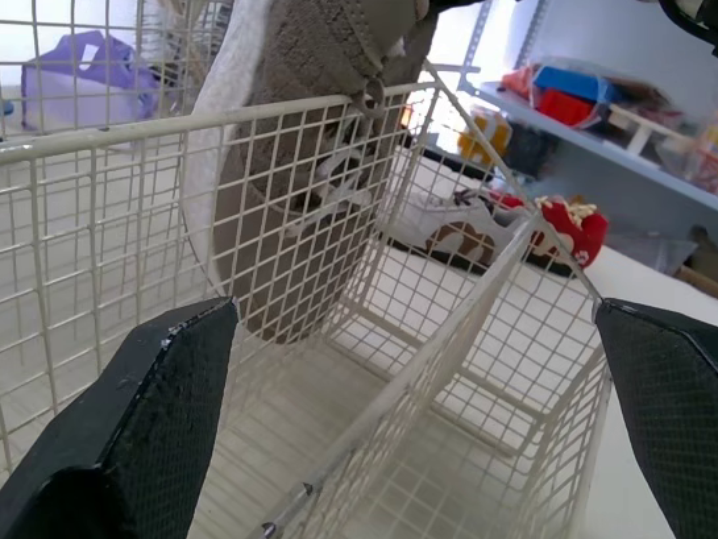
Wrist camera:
Give the depth of the spot at pixel (355,52) relative to the camera. I need it in metres. Answer: 0.190
Give the depth of the spot at pixel (617,377) relative to the camera. I need it in metres. Answer: 0.094
Give the depth of the spot at pixel (340,285) relative to the camera. I need it in metres. Answer: 0.302
Give the depth of the spot at pixel (257,497) relative to the camera. I need it in metres. Answer: 0.251
Give the depth of the spot at pixel (175,349) relative to the camera. I need it in metres. Answer: 0.072
Give the depth of the spot at pixel (399,195) relative to the camera. I need it in metres. Answer: 0.295
